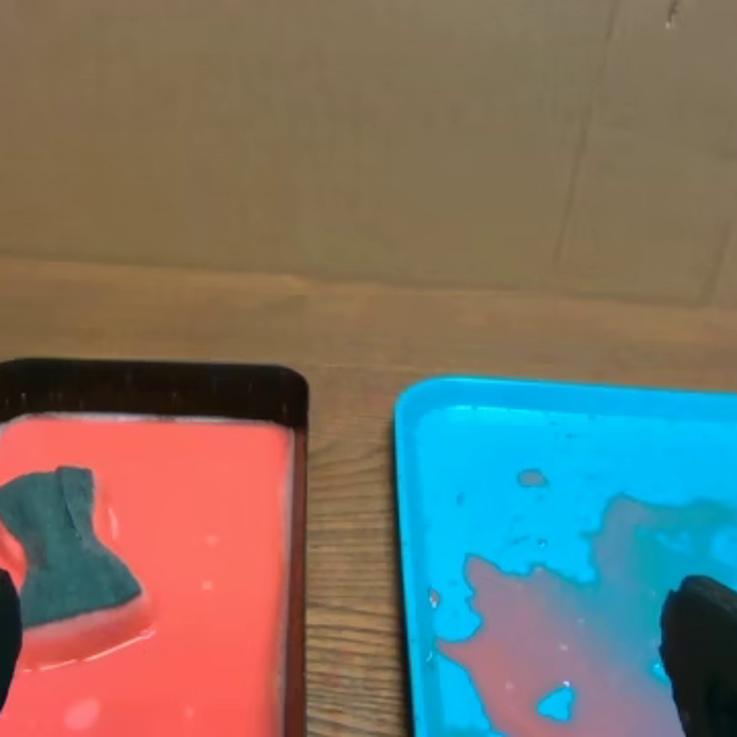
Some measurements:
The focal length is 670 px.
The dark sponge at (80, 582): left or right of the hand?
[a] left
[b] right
[a] left
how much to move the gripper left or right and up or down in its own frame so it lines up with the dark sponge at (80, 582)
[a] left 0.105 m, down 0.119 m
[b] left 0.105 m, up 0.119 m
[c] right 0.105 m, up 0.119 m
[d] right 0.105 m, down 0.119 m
[a] left 0.105 m, down 0.119 m
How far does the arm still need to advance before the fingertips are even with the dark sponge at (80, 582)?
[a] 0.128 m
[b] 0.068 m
[a] 0.128 m
